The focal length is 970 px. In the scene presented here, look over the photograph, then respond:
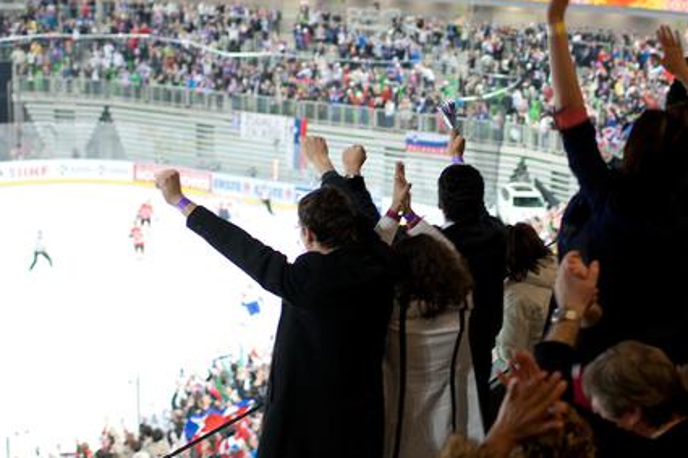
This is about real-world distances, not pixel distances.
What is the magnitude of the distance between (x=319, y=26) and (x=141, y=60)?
182 inches

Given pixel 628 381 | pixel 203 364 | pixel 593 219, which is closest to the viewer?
pixel 628 381

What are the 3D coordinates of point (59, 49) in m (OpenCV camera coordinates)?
(-7.10, -4.49, 24.56)

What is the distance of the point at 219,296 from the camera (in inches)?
555

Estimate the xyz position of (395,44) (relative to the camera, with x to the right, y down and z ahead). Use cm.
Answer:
(129, -461, 2410)

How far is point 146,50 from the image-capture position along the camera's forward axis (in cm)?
2473

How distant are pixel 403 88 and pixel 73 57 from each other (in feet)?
27.9

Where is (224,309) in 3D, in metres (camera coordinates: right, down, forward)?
(-1.65, 1.11, 13.63)

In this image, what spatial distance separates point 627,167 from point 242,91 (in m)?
22.1

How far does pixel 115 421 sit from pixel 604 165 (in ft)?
30.4

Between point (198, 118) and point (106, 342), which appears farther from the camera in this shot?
point (198, 118)

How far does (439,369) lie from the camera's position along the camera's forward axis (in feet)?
8.51

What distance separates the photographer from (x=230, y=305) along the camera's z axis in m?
13.8

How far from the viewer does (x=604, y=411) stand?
5.73 ft

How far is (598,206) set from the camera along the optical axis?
6.80 feet

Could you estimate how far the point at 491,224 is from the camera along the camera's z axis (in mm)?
2868

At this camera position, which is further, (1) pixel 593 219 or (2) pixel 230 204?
(2) pixel 230 204

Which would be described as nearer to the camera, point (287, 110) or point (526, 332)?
point (526, 332)

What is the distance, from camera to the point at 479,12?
25049mm

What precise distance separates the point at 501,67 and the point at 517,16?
10.1ft

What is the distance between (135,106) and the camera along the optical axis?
19872 millimetres

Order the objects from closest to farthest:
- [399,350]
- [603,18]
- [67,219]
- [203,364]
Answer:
[399,350]
[203,364]
[67,219]
[603,18]

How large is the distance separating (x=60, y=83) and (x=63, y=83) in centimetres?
7
